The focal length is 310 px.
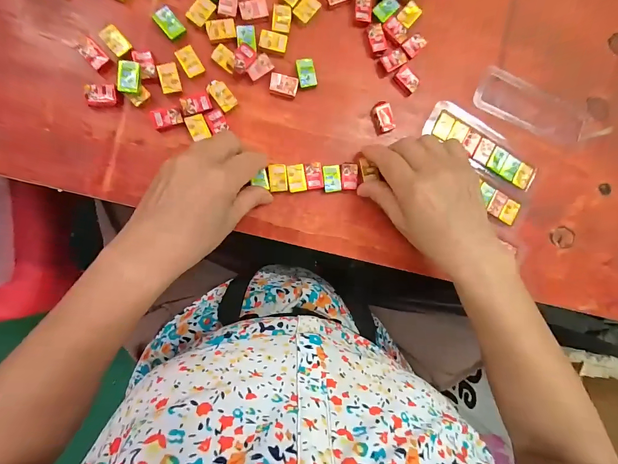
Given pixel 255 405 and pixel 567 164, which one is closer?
pixel 255 405

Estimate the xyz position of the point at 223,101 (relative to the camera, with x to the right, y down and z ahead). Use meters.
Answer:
(-0.078, -0.119, 0.284)

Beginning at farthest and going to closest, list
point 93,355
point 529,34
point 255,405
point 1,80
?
point 529,34, point 1,80, point 93,355, point 255,405

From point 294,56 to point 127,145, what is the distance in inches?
6.90

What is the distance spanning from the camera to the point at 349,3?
0.992 ft

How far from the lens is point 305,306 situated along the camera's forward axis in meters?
0.34

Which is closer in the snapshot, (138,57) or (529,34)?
(138,57)

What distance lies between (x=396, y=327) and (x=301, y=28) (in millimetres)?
384

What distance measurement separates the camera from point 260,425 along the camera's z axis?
0.604ft

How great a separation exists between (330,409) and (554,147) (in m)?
0.36

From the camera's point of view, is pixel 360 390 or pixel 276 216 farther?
pixel 276 216

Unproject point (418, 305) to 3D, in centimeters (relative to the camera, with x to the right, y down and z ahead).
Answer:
(15.4, 10.4, 43.7)

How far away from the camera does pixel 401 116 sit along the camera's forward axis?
317 millimetres

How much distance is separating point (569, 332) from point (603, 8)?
60.9 centimetres

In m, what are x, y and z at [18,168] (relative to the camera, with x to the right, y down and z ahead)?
(-0.248, -0.054, 0.265)

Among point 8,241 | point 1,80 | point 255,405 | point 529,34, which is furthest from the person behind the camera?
point 8,241

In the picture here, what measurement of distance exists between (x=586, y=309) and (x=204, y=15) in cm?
50.3

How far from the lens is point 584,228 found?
35.4cm

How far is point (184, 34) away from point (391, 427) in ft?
1.16

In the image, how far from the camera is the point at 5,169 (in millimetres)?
264

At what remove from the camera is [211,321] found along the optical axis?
0.33m

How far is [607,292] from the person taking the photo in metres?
0.36

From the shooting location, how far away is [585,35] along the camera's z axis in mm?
348
